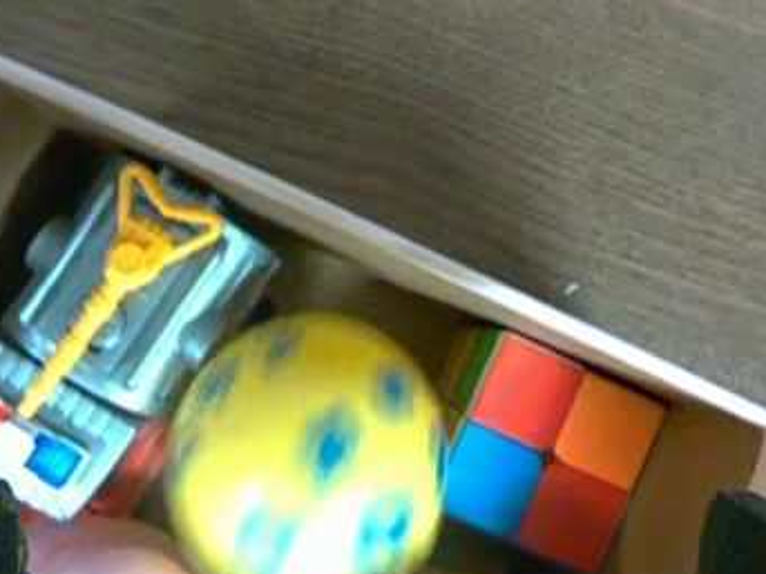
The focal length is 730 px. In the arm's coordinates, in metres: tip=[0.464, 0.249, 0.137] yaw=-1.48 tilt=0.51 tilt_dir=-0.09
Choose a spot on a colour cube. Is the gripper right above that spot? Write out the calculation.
Colour cube: pixel (559, 427)
Spot straight below the gripper: (341, 435)
Error right in the image: about 0.059 m
Error up in the image: about -0.002 m
Image right, in the arm's axes = (cos(yaw), sin(yaw)) = (cos(-1.48), sin(-1.48)) = (0.091, -0.996)
Image up, in the arm's axes = (-sin(yaw), cos(yaw)) = (0.996, 0.091)
Move = error right * image right + error up * image up = 0.059 * (0.091, -0.996) + (-0.002) * (0.996, 0.091) = (0.003, -0.059) m
Goal = tip + move = (0.464, 0.249) + (0.003, -0.059) = (0.467, 0.190) m
Distance to move = sqrt(0.003^2 + (-0.059)^2) = 0.059 m
Lined up (within 0.02 m)? 0.059 >= 0.02, so no
